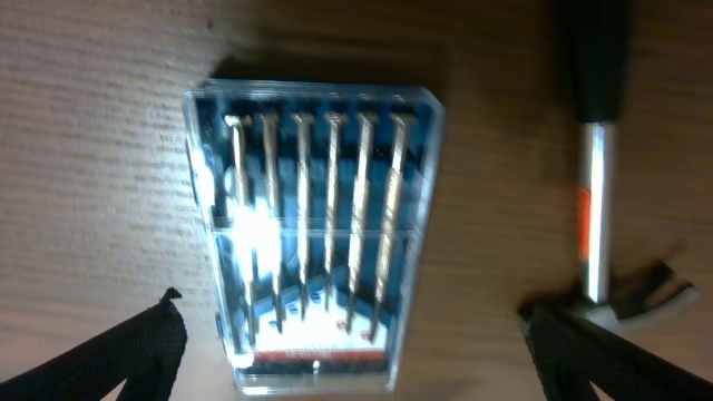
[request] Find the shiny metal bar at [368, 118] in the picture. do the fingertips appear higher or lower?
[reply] In the picture, the fingertips appear lower than the shiny metal bar at [368, 118].
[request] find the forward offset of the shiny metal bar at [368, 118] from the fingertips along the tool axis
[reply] That'd be 3.5 centimetres.
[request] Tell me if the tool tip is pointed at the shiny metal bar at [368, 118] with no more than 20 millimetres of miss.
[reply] No
